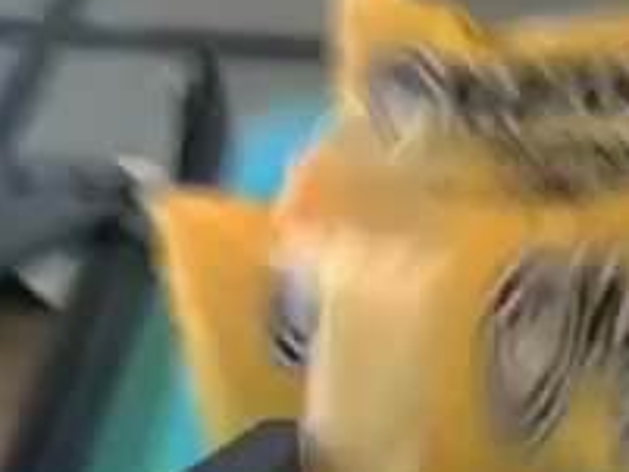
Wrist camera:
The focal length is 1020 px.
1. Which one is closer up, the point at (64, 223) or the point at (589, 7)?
the point at (64, 223)
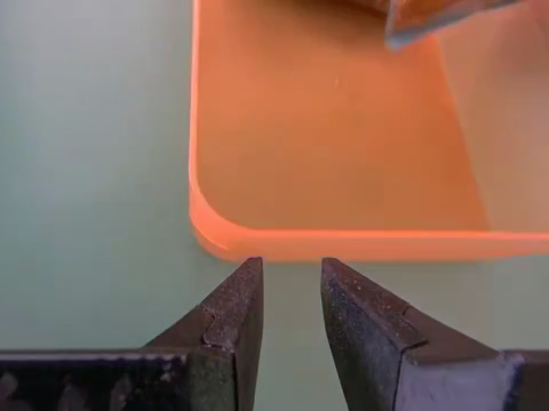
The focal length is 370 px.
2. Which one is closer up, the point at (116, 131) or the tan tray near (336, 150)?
the point at (116, 131)
